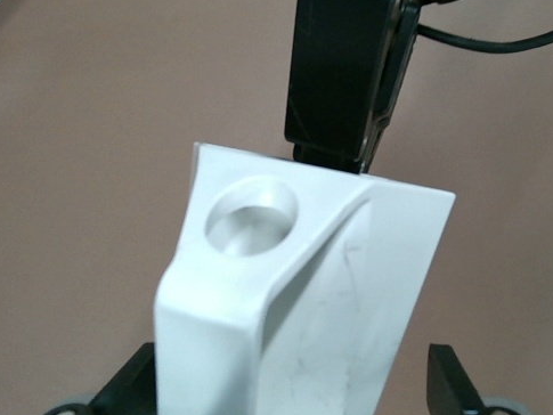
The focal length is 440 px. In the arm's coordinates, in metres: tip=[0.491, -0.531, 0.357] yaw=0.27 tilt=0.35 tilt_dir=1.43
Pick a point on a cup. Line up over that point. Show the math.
Cup: at (300, 324)
Where the gripper would land: (297, 370)
Offset right in the picture: about -0.001 m
Offset up in the picture: about 0.018 m
Picture right, in the arm's axes = (cos(yaw), sin(yaw)) = (cos(0.27), sin(0.27)) = (0.964, 0.267)
Picture up, in the arm's axes = (-sin(yaw), cos(yaw)) = (-0.267, 0.964)
Move = offset right * picture right + offset up * picture up = -0.001 * (0.964, 0.267) + 0.018 * (-0.267, 0.964) = (-0.006, 0.017) m
Goal = tip + move = (0.491, -0.531) + (-0.006, 0.017) = (0.485, -0.514) m
Length of the move = sqrt((-0.006)^2 + 0.017^2) = 0.018 m
Already lined up (within 0.02 m)? 0.018 < 0.02, so yes
